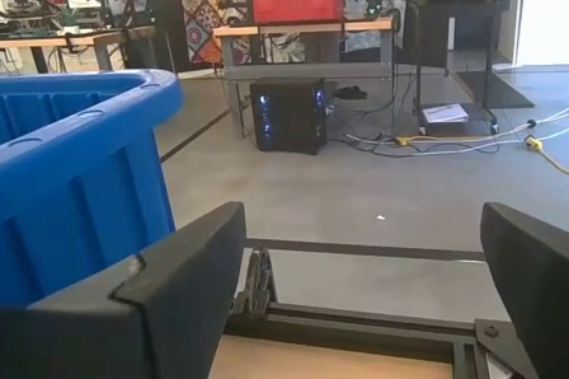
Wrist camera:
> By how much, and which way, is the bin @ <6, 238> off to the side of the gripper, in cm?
Left by 12.2 centimetres
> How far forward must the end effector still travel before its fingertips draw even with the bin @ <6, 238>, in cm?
2.6 centimetres
